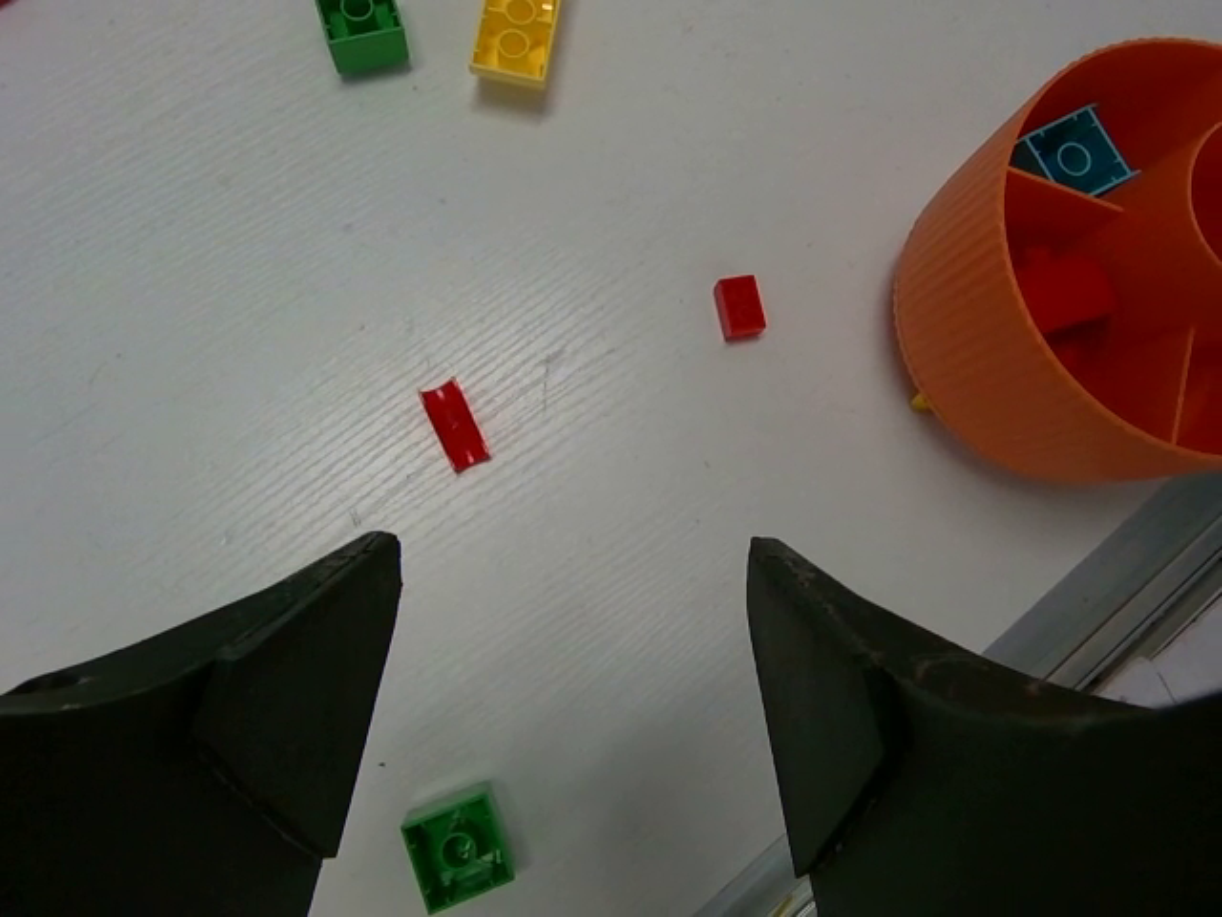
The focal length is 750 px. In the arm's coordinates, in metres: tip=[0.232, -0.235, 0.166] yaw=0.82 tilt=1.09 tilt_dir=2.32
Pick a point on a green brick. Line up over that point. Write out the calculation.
Green brick: pixel (451, 835)
Where the gripper would land: (535, 583)
Offset right in the picture: about -0.029 m
Offset up in the picture: about -0.088 m
Picture right, in the arm's axes = (cos(yaw), sin(yaw)) = (cos(0.82), sin(0.82)) = (0.682, 0.731)
Picture up, in the arm's axes = (-sin(yaw), cos(yaw)) = (-0.731, 0.682)
Move = offset right * picture right + offset up * picture up = -0.029 * (0.682, 0.731) + (-0.088) * (-0.731, 0.682) = (0.045, -0.081) m
Target = tip + move = (0.232, -0.235) + (0.045, -0.081) = (0.277, -0.316) m
Distance to move = sqrt(0.045^2 + (-0.081)^2) = 0.093 m
Lined up to begin with (within 0.02 m)? 0.093 >= 0.02, so no
